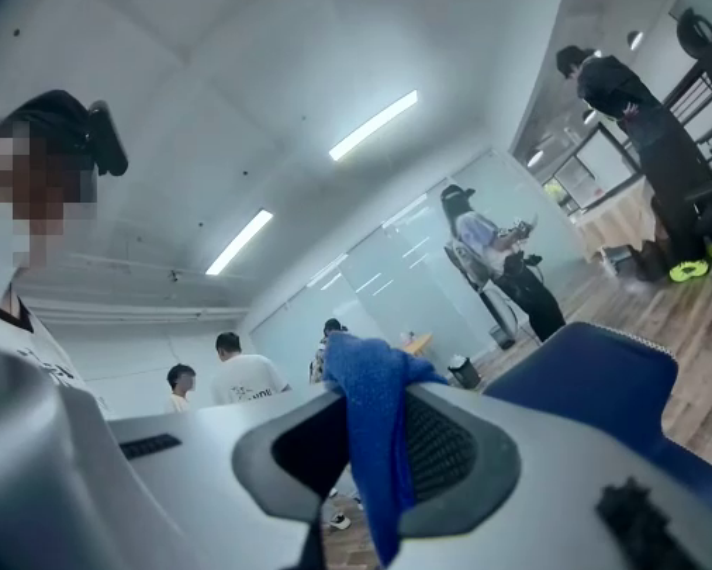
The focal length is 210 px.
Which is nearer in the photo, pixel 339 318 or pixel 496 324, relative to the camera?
pixel 496 324

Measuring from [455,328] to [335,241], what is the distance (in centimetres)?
225.3

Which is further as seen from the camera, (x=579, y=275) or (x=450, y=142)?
(x=450, y=142)

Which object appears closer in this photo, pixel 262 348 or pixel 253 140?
pixel 253 140

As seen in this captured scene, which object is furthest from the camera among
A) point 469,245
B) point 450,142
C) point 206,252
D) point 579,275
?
point 206,252

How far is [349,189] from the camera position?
3.385m

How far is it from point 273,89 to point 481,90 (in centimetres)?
289.3

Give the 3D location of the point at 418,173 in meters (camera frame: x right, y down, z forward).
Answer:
(0.970, -1.778, 3.017)

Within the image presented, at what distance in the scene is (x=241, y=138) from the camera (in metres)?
2.199

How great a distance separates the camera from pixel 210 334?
3.466m

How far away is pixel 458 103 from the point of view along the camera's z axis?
261.9cm

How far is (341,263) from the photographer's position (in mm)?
3339

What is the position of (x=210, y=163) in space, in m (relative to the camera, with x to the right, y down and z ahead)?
(-1.924, -1.521, 2.266)

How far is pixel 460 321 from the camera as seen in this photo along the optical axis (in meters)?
2.628

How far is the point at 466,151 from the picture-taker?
276.9 cm

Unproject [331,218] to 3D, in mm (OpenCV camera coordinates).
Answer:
(-425, -1103, 3457)

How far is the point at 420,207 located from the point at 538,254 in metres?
1.869

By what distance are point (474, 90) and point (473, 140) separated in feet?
2.723

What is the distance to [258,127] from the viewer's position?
2.165 meters

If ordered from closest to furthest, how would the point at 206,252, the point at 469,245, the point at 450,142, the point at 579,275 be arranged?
the point at 469,245, the point at 579,275, the point at 450,142, the point at 206,252

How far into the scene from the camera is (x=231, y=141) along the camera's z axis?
216.9 centimetres

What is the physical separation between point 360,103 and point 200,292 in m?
4.196

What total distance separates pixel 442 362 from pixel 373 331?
1065 millimetres
